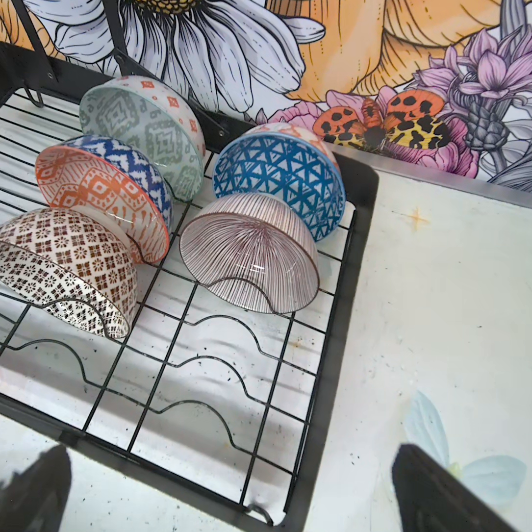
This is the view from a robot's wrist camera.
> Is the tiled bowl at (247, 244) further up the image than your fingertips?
Yes
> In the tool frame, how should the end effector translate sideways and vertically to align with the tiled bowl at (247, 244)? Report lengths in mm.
Right: 17 mm and down: 25 mm
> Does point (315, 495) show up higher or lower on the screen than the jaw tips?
Lower
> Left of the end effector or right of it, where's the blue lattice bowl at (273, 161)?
Right
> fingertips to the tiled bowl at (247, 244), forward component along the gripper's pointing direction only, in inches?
8.7 in
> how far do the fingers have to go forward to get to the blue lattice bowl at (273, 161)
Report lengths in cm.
20.1 cm
